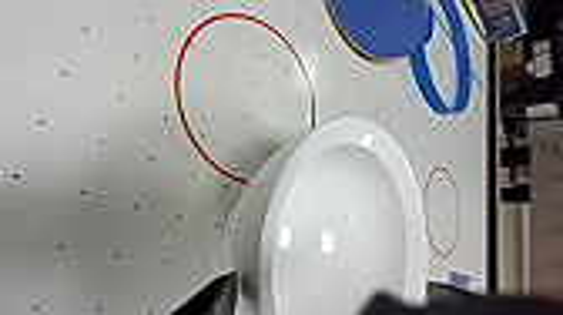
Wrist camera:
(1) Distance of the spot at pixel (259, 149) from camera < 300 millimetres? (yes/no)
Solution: Yes
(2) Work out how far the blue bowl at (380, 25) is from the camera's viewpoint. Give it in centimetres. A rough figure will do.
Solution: 33 centimetres
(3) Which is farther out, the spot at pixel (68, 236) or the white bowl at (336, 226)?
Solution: The white bowl at (336, 226)
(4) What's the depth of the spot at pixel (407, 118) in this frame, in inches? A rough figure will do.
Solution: 15 inches
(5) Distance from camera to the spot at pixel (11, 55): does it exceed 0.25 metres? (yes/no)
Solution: No
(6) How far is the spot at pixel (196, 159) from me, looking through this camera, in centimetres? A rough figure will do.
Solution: 19 centimetres
